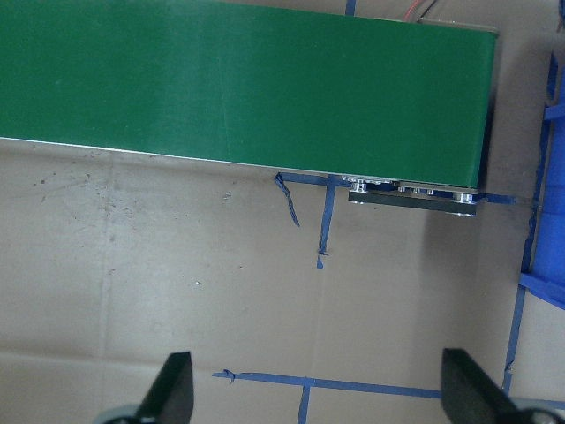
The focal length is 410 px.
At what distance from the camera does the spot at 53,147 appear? 46.1 cm
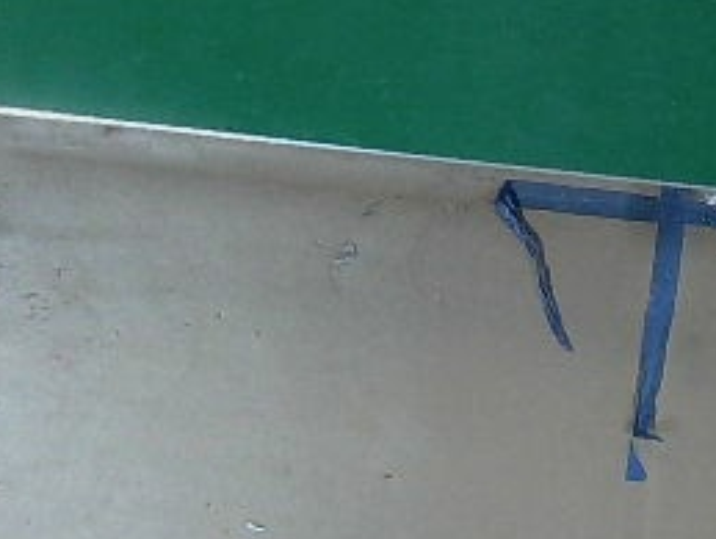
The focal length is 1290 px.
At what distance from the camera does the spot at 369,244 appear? 47.0 cm
